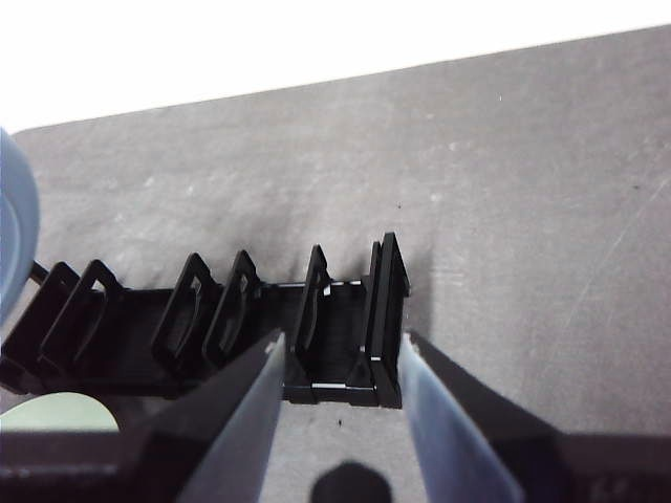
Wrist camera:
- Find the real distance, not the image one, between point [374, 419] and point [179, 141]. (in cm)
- 54.4 cm
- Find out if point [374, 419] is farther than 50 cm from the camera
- no
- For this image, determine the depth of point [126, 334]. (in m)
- 0.485 m
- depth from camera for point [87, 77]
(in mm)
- 806 mm
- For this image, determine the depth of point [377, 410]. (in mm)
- 380 mm
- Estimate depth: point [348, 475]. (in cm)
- 35.4 cm
